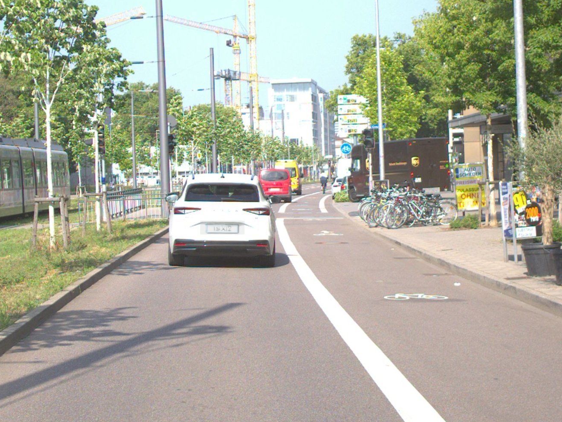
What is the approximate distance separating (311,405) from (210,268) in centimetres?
1503

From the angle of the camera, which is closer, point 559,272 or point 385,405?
point 385,405

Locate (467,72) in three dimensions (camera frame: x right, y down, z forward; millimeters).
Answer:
(4512, -3327, 35736)

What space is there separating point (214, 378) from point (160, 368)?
76cm

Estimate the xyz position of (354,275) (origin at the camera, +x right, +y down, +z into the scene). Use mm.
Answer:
(1186, 1029, 23887)

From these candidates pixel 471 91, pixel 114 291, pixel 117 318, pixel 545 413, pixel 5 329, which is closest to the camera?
pixel 545 413

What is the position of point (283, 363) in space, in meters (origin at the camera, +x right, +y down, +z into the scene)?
(0.02, 1.25, 12.22)

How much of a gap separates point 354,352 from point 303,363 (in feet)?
2.98

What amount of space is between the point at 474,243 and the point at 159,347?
18.0 meters

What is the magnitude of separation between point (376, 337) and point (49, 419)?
18.0 ft

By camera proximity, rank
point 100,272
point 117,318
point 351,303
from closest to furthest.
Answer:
point 117,318 → point 351,303 → point 100,272

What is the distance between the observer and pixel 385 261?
27611 mm

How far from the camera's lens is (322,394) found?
409 inches

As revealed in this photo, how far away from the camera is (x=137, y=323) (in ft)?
50.7

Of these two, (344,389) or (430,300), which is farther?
(430,300)

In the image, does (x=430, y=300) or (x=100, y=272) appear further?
(x=100, y=272)

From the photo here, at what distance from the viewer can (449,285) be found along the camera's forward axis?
2153cm

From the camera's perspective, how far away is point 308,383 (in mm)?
11044

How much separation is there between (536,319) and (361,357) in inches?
158

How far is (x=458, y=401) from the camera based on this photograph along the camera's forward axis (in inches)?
399

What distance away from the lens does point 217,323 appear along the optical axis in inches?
612

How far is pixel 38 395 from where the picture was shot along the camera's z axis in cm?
1038

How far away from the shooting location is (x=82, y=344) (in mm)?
13463
